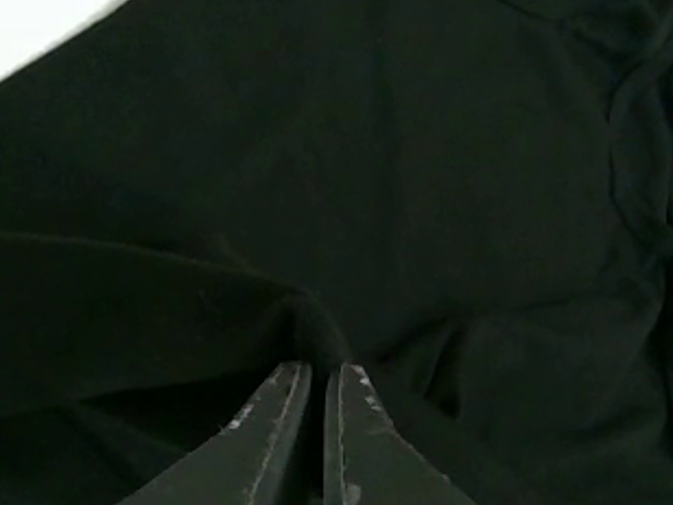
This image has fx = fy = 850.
What is the distance between the camera and the surface at column 628, row 66?
A: 437 millimeters B: 245 millimeters C: 137 millimeters D: 781 millimeters
A

What is the distance between the camera and the surface at column 427, row 473?
A: 156 millimeters B: 55 millimeters C: 92 millimeters
C

What is the distance between the camera and the surface at column 355, row 57?
A: 177 millimeters B: 320 millimeters
B

What is the distance between the camera and the surface at column 7, row 464?
A: 223 millimeters B: 159 millimeters
A

What is the distance between the camera and the surface at column 588, row 79?
A: 421 millimeters B: 123 millimeters C: 227 millimeters
A

What is the distance between the camera and the surface at column 374, row 361?
A: 314 millimeters B: 460 millimeters
A

Where along the depth axis is the surface at column 29, row 210, counting from the camera?
A: 748 millimeters B: 419 millimeters C: 131 millimeters D: 234 millimeters
D

Taking depth into account, what's the distance between the surface at column 355, row 57 and the surface at column 29, row 210?
A: 562 millimeters B: 280 millimeters C: 139 millimeters
C

